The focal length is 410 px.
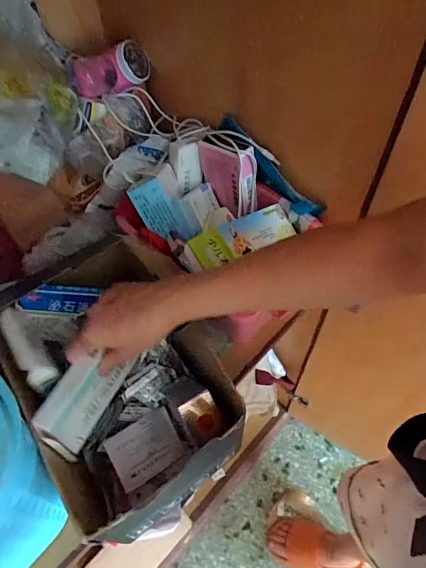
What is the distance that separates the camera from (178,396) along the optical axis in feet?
1.787

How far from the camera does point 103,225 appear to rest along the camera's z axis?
625mm

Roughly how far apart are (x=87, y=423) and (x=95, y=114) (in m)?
0.407

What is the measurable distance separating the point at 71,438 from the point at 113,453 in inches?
2.43

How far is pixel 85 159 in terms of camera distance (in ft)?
1.905

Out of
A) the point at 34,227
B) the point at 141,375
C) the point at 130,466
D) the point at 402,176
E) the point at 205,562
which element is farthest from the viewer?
the point at 205,562

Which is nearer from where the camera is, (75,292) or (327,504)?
(75,292)

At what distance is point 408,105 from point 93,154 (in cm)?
40.4

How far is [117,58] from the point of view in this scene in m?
0.578

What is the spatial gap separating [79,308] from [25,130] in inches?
8.52

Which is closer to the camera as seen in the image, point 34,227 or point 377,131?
point 377,131

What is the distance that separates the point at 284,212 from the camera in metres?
0.574

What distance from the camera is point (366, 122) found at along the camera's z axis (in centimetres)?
52.3

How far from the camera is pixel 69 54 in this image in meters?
0.564

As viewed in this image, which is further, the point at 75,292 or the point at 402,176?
the point at 75,292

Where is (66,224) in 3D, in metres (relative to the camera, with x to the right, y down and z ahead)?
(-0.216, -0.088, 0.612)

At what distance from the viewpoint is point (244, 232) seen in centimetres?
50.7

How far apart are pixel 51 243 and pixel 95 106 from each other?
0.203m

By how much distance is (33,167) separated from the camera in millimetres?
507

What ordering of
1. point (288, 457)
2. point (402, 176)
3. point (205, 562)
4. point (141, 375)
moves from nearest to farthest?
point (402, 176) → point (141, 375) → point (205, 562) → point (288, 457)

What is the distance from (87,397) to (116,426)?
0.287 feet

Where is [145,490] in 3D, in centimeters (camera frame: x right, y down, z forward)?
(-8.2, 24.9, 50.3)

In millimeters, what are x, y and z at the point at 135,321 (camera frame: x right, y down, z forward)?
(-72, 35, 384)
